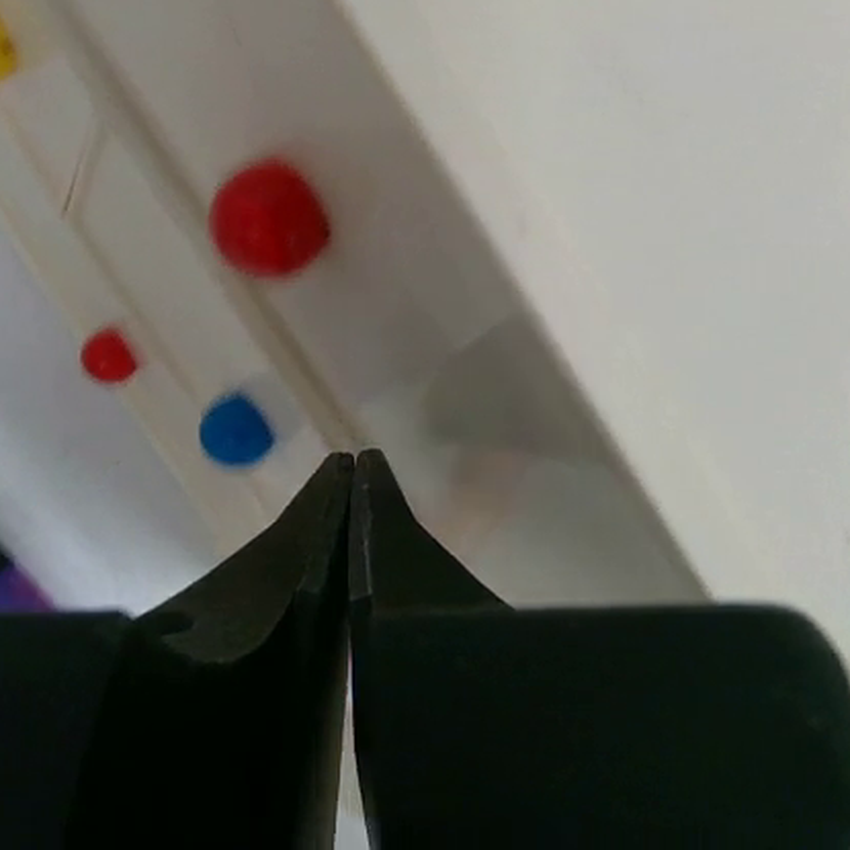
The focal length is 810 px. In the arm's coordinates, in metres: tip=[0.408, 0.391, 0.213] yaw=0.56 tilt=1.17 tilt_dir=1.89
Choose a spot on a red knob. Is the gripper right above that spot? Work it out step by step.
Red knob: at (269, 226)
Going straight down, the gripper lands at: (356, 468)
Error right in the picture ≈ -0.027 m
Error up in the picture ≈ 0.034 m
Picture right, in the arm's axes = (cos(yaw), sin(yaw)) = (cos(0.56), sin(0.56)) = (0.847, 0.531)
Picture up, in the arm's axes = (-sin(yaw), cos(yaw)) = (-0.531, 0.847)
Move = error right × picture right + error up × picture up = -0.027 × (0.847, 0.531) + 0.034 × (-0.531, 0.847) = (-0.041, 0.014) m
Goal = tip + move = (0.408, 0.391) + (-0.041, 0.014) = (0.367, 0.405) m
Length of the move = √((-0.041)² + 0.014²) = 0.043 m
Lined up (within 0.02 m)? 0.043 ≥ 0.02, so no
